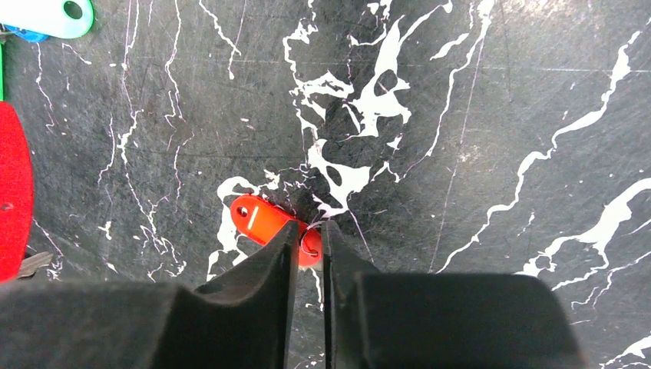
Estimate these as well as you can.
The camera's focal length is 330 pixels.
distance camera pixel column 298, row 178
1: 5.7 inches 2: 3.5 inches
1

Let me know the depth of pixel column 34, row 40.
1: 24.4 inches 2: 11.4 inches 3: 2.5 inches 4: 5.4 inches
4

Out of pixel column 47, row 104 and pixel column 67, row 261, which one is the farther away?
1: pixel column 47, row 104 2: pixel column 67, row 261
2

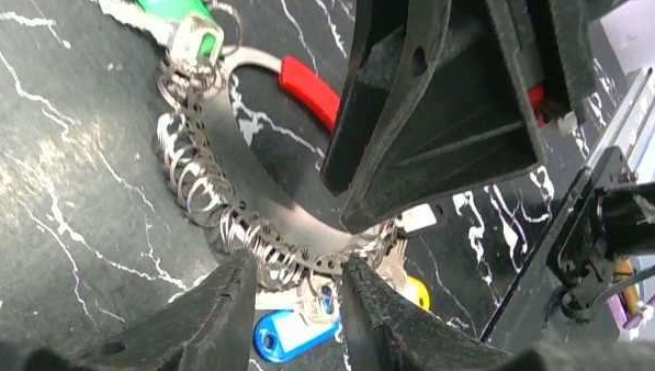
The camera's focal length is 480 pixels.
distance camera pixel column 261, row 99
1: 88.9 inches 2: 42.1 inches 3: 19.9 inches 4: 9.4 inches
4

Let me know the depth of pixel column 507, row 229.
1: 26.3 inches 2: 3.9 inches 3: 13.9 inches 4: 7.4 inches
3

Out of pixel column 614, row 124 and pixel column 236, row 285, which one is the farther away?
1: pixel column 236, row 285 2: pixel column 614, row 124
2

